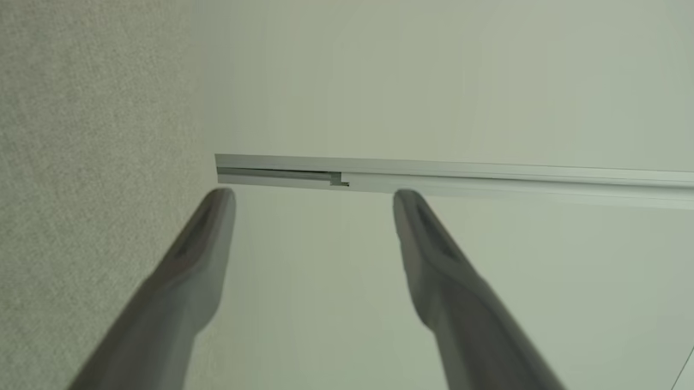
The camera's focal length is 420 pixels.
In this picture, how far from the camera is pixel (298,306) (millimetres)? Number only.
918
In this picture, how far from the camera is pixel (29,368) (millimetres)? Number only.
169
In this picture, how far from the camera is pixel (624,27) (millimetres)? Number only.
635
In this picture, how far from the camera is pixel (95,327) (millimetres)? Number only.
210
